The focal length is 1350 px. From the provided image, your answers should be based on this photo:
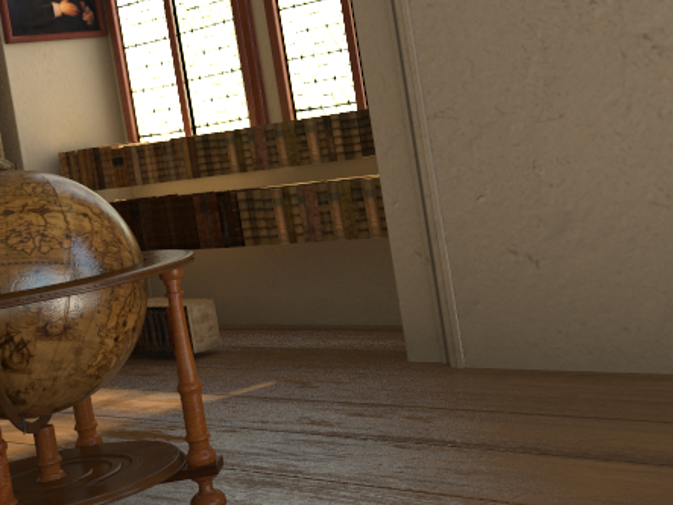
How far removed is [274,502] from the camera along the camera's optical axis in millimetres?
5231

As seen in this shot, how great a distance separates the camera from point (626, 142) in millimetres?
6101

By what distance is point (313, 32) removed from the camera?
9.05 metres

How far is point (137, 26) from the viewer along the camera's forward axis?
10.5 meters

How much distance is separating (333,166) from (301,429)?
314cm

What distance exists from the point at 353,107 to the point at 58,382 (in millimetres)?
4396

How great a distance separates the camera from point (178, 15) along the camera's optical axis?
10.1 metres

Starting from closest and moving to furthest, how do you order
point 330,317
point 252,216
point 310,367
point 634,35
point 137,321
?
point 137,321 < point 634,35 < point 310,367 < point 252,216 < point 330,317

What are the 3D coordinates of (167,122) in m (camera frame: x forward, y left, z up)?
(10.48, 1.28, 1.00)

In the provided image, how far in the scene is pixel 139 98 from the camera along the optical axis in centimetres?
1071

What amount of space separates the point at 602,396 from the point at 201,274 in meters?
5.10

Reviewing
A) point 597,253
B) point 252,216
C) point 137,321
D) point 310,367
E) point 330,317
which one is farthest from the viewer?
point 330,317

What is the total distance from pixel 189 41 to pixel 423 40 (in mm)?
3528

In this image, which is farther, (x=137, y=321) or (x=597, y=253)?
(x=597, y=253)

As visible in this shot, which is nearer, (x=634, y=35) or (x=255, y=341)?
(x=634, y=35)

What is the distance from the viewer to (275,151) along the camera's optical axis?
28.1 ft

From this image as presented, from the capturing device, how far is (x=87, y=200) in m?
5.00

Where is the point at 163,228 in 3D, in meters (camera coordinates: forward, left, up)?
(9.61, 1.20, 0.17)

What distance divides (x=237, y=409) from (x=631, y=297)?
7.03 feet

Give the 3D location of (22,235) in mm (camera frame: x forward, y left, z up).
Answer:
(4753, 1064, 64)

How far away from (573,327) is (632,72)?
1.32 m

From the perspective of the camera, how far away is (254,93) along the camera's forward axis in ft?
31.4

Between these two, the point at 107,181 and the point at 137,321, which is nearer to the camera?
the point at 137,321
